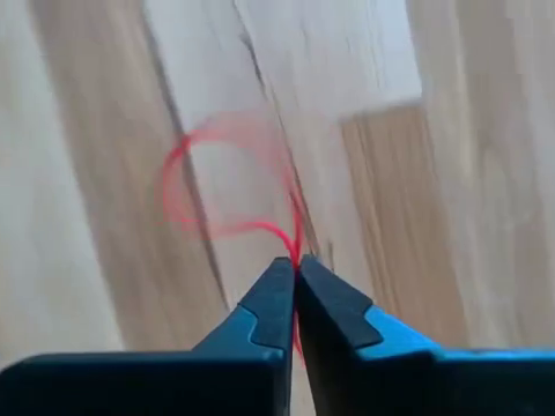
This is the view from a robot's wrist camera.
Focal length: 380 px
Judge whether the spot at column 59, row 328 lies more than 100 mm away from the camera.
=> Yes.
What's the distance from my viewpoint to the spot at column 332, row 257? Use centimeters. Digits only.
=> 14.2
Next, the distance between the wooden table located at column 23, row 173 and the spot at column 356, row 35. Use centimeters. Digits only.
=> 13.2
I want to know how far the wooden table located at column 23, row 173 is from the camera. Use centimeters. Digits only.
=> 13.6
